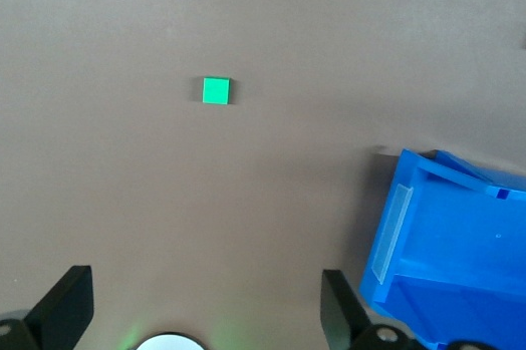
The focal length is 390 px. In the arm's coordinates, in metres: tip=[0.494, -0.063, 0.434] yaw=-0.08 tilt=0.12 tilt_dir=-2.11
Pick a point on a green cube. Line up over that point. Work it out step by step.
Green cube: pixel (216, 91)
Where the gripper would land: (240, 131)
Error right in the picture ≈ -0.032 m
Error up in the picture ≈ 0.063 m
Picture right, in the arm's axes = (cos(yaw), sin(yaw)) = (cos(-0.08), sin(-0.08)) = (0.997, -0.080)
Picture up, in the arm's axes = (-sin(yaw), cos(yaw)) = (0.080, 0.997)
Move = error right · picture right + error up · picture up = -0.032 · (0.997, -0.080) + 0.063 · (0.080, 0.997) = (-0.027, 0.065) m
New position = tip + move = (0.494, -0.063) + (-0.027, 0.065) = (0.467, 0.002) m
Distance to move = √((-0.027)² + 0.065²) = 0.070 m
Already lined up (within 0.02 m)? 0.070 ≥ 0.02, so no
